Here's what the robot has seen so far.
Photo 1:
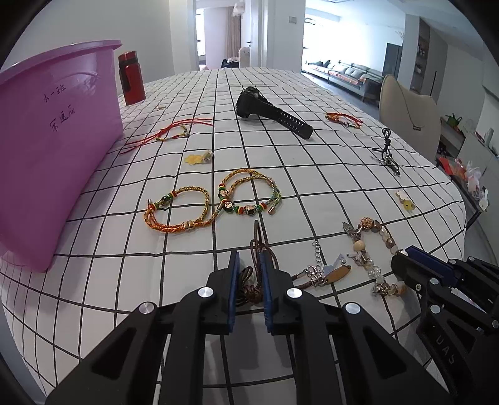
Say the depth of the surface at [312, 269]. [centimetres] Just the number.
12.6
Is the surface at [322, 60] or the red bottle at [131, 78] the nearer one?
red bottle at [131, 78]
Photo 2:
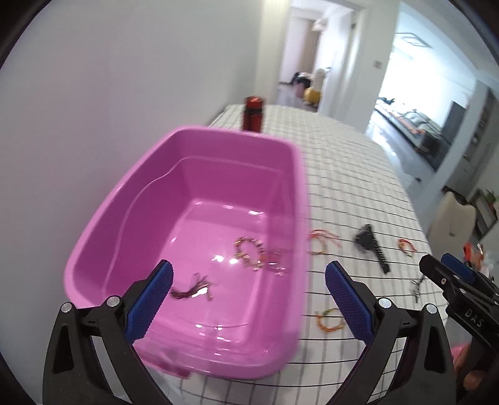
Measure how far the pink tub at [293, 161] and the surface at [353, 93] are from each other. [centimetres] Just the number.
210.9
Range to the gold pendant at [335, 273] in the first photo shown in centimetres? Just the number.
12.1
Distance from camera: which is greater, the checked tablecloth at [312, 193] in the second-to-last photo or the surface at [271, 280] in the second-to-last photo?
checked tablecloth at [312, 193] in the second-to-last photo
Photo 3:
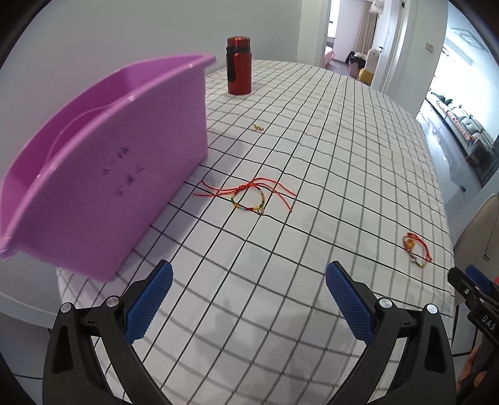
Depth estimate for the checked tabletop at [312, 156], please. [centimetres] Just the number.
35.2
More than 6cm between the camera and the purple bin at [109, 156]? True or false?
True.
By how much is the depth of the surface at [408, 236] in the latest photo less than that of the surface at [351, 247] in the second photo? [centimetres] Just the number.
15.2
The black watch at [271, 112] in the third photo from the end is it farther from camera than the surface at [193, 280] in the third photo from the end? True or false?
True.
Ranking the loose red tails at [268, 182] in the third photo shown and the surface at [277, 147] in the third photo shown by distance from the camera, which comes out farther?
surface at [277, 147] in the third photo shown
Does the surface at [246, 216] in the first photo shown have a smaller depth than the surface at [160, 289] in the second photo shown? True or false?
False.
